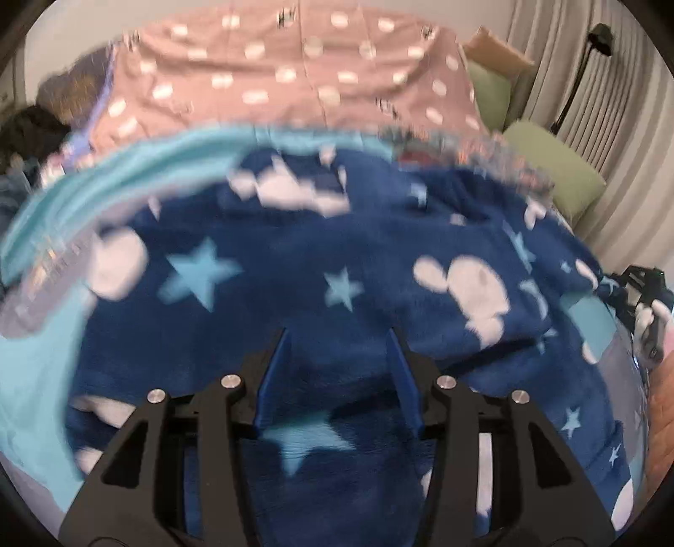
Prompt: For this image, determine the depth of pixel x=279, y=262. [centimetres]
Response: about 15.6 centimetres

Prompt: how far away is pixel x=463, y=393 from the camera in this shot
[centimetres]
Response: about 6.7 centimetres

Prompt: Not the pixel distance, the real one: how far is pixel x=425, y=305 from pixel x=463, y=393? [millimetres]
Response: about 87 millimetres

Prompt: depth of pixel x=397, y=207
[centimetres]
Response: about 21.9 centimetres

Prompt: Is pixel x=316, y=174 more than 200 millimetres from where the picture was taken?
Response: yes

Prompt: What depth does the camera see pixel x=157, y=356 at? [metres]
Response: about 0.108 metres

